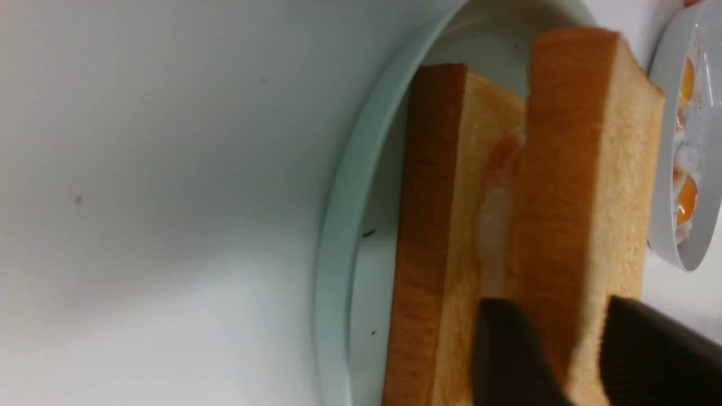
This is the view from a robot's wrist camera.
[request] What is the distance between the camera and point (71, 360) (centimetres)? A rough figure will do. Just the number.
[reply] 9
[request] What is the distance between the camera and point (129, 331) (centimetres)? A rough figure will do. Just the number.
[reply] 9
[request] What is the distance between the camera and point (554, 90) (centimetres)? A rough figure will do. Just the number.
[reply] 12
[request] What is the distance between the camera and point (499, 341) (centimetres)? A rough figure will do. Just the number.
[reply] 10
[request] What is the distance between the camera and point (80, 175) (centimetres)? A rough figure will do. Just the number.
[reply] 9
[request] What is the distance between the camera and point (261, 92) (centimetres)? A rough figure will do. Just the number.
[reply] 11
